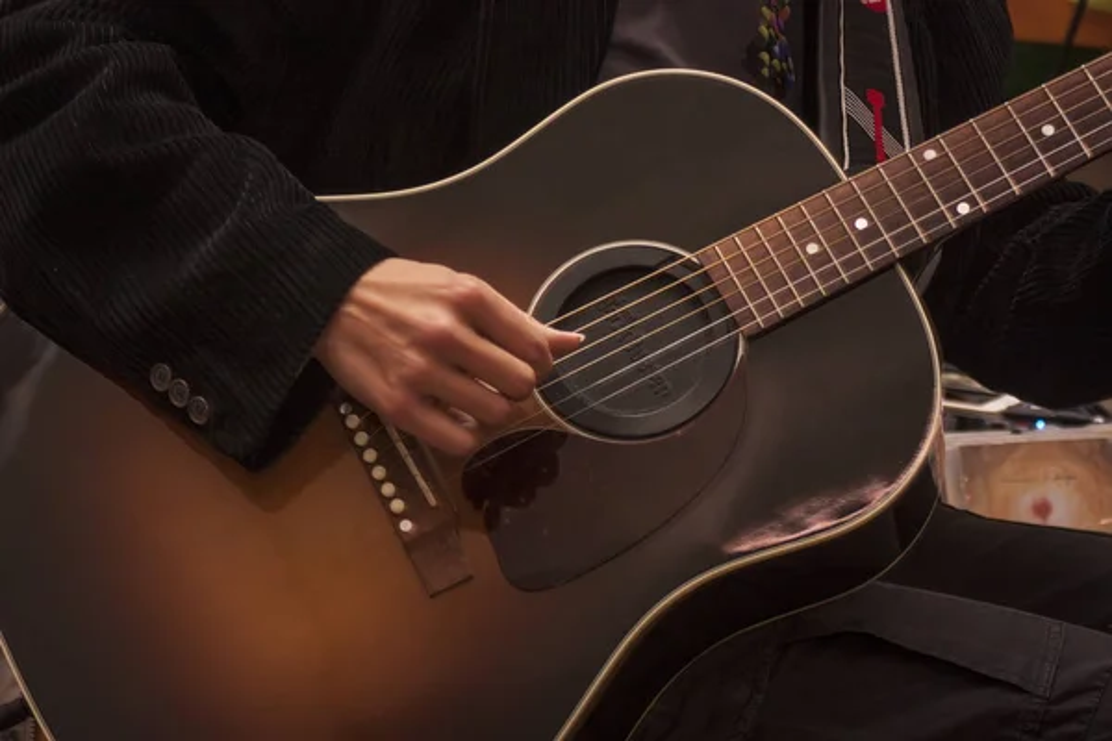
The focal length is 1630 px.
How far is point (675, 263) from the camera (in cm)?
89.9
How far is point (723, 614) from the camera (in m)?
0.893
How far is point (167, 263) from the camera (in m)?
0.821
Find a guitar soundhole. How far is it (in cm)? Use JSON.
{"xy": [638, 341], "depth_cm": 89.1}
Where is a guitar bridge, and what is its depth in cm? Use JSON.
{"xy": [408, 499], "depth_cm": 84.5}
